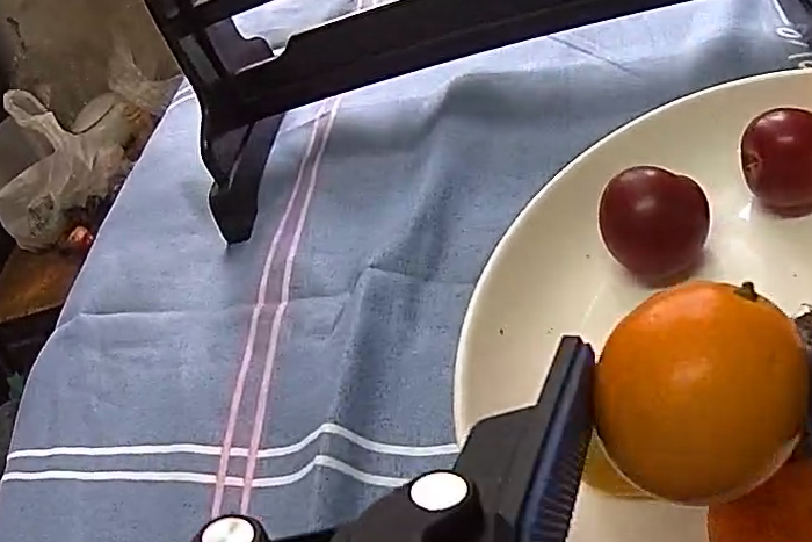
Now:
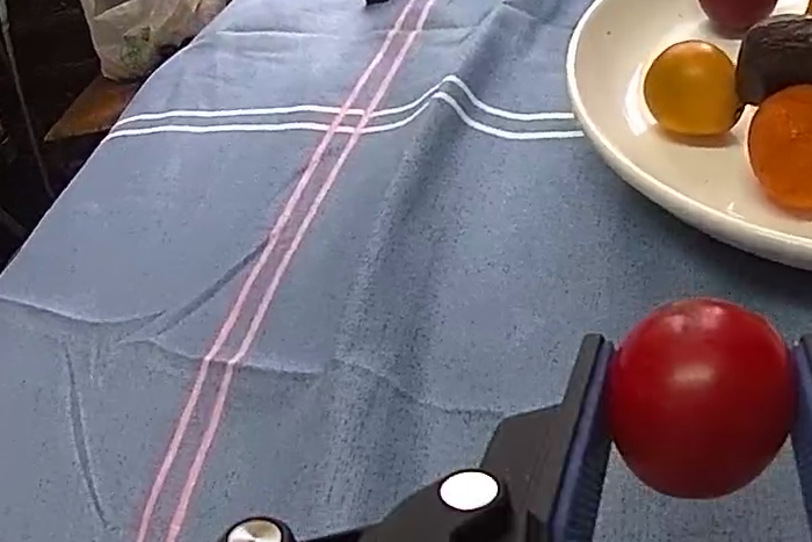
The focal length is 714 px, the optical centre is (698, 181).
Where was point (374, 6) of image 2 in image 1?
[236, 249]
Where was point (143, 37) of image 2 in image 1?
[47, 206]
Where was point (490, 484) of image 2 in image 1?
on the gripper
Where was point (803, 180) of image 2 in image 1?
out of view
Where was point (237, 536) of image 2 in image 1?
on the gripper
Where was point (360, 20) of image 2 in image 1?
[223, 278]
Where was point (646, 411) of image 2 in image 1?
moved
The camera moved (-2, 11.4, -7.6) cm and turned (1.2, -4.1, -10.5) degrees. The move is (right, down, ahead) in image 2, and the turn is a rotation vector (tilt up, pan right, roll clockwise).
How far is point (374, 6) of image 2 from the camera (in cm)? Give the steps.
Match in image 1: (236, 249)
Lens distortion: too large to triangulate
Depth ≈ 41.1 cm
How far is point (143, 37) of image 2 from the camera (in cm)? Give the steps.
Match in image 1: (47, 206)
Lens distortion: too large to triangulate
Depth ≈ 87.6 cm
